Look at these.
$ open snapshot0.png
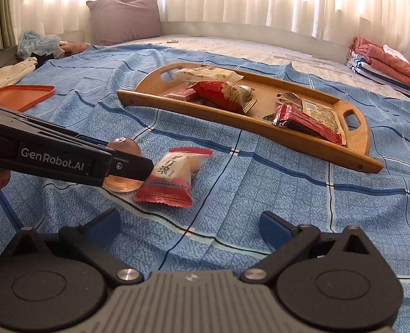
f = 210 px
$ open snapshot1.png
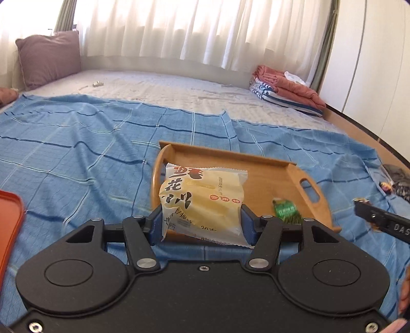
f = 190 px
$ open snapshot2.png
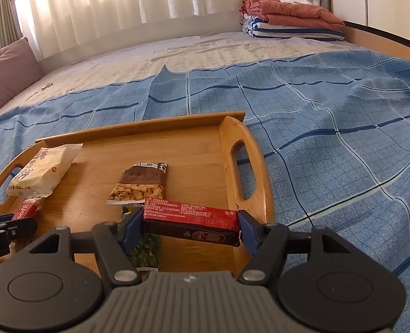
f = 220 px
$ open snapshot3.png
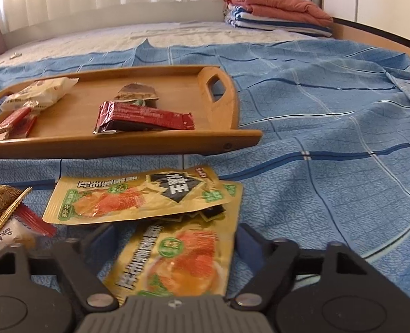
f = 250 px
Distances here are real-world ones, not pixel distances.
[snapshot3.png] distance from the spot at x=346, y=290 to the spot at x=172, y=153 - 18.8 cm
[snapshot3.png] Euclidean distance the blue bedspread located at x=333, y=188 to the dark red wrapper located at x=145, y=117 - 17.6 cm
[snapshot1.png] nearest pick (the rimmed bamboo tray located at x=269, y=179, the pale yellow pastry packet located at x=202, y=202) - The pale yellow pastry packet
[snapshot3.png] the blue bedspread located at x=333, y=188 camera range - 19.9 cm
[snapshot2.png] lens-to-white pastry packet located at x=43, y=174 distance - 21.9 cm
